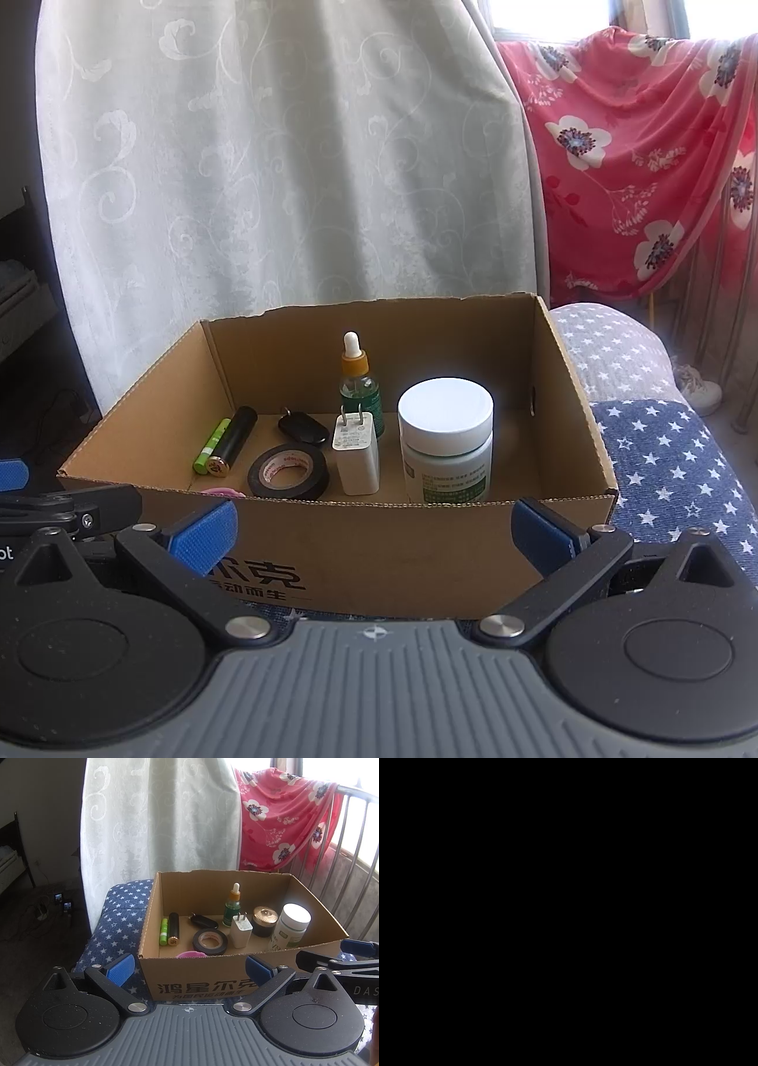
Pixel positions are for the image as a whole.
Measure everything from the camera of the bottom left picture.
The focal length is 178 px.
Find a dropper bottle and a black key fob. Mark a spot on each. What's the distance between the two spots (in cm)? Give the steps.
Dropper bottle: at (233, 907), depth ≈ 34.9 cm
Black key fob: at (204, 922), depth ≈ 37.2 cm
Gap across the image ≈ 6.4 cm
Depth gap = 37.2 - 34.9 = 2.3 cm
Total distance = √(gap across the image² + depth gap²) = √(6.4² + 2.3²) = 6.8 cm
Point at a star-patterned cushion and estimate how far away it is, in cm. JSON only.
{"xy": [118, 919], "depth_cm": 39.0}
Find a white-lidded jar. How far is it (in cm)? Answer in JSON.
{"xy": [291, 927], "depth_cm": 24.1}
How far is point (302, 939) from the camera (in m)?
0.316
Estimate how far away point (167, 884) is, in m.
0.360
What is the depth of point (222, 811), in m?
0.947
